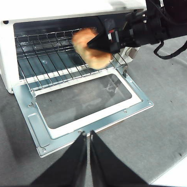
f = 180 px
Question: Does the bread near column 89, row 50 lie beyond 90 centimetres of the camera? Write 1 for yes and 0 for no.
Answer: 0

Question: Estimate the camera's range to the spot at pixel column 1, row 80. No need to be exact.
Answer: 42 centimetres

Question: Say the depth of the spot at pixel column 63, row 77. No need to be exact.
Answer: 42 centimetres

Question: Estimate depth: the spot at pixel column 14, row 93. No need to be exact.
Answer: 36 centimetres

